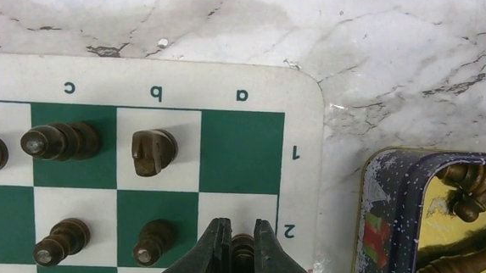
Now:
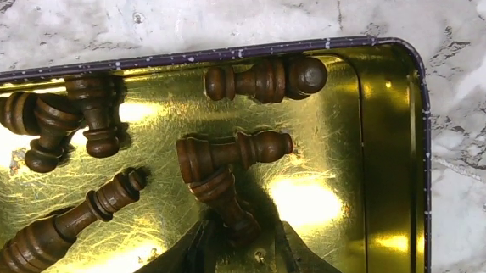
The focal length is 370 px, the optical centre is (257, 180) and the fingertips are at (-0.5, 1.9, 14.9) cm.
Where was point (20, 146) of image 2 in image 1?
[438, 195]
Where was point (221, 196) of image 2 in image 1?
out of view
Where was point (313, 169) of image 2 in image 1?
out of view
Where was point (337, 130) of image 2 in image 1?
out of view
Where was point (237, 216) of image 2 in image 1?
out of view
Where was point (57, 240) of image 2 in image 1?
out of view
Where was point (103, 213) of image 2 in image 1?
out of view
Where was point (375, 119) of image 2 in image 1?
out of view
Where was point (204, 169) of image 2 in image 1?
out of view
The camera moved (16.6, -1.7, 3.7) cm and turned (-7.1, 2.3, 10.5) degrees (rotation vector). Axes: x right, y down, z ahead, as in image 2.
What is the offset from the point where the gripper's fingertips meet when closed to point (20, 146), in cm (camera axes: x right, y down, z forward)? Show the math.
Same point in image 1: (438, 195)
Lens distortion: small
With the camera's turn undone = (438, 195) rotated by (7.1, -2.3, -10.5) degrees = (417, 118)
Disparity in x = 417 − 20 = 397 px
Pixels from centre = 417 − 257 = 160 px
Depth = (focal length × move right − pixels from centre × move ahead) ÷ disparity = (370 × 16.6 − 160 × 3.7) ÷ 397 = (6142 − 592) ÷ 397 = 5550 ÷ 397 = 14.0 cm
Right of the camera = (x − centre x) × depth ÷ focal length = (20 − 257) × 14.0 ÷ 370 = -9.0 cm
Down from the camera = (y − centre y) × depth ÷ focal length = (146 − 180) × 14.0 ÷ 370 = -1.3 cm
From the fingertips = (right, down, depth) − fingertips = (-9.0, -1.3, 14.0) − (-0.5, 1.9, 14.9) = (-8.5, -3.2, -0.9) cm
If I closed now, would that point be between the fingertips? no
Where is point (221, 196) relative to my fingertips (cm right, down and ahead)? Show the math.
Same point in image 1: out of view, so can't triangulate
Depth by eye ≈ 14.0 cm
Right of the camera = (x − centre x) × depth ÷ focal length = (221 − 257) × 14.0 ÷ 370 = -1.4 cm
Down from the camera = (y − centre y) × depth ÷ focal length = (196 − 180) × 14.0 ÷ 370 = 0.6 cm
From the fingertips = (right, down, depth) − fingertips = (-1.4, 0.6, 14.0) − (-0.5, 1.9, 14.9) = (-0.9, -1.3, -0.9) cm
If I closed now, would that point be between the fingertips? maybe
